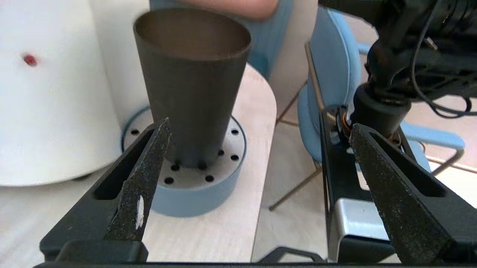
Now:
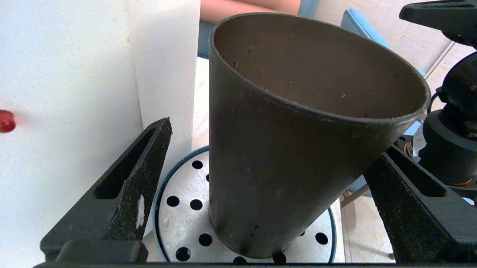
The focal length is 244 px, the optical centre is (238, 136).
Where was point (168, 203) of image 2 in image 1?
[132, 134]
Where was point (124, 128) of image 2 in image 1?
[96, 74]
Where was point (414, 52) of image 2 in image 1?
hidden
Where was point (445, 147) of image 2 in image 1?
[364, 111]
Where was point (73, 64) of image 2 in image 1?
[65, 33]
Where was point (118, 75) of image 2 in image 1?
[90, 40]
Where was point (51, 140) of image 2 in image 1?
[54, 75]
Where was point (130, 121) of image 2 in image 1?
[99, 69]
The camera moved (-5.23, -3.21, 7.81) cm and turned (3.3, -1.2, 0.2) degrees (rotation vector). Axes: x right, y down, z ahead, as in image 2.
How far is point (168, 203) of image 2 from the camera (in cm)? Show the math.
Match in image 1: (132, 134)
Lens distortion: small
Without the rotation = (132, 134) rotated by (-3.3, 1.2, -0.2) degrees = (138, 148)
Shift in y = 148 - 203 = -55 px
Pixels from centre = 148 - 136 = 12 px
Depth = (focal length × move down - pixels from centre × move ahead) / shift = (244 × (-3.21) - 12 × 7.81) / (-55) = (-783.24 - 93.72) / (-55) = -876.96 / (-55) = 15.9 cm
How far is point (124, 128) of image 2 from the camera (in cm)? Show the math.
Match in image 1: (96, 74)
Lens distortion: small
Without the rotation = (96, 74) rotated by (-3.3, 1.2, -0.2) degrees = (104, 90)
Shift in y = 90 - 128 = -38 px
Pixels from centre = 90 - 136 = -46 px
Depth = (focal length × move down - pixels from centre × move ahead) / shift = (244 × (-3.21) - (-46) × 7.81) / (-38) = (-783.24 - (-359.26)) / (-38) = -423.98 / (-38) = 11.2 cm
